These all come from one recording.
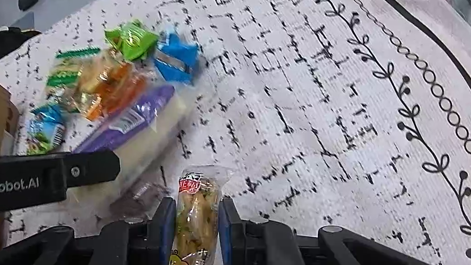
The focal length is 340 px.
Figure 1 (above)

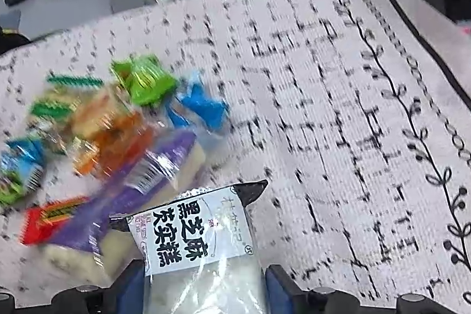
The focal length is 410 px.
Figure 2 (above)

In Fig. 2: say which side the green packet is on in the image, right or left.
left

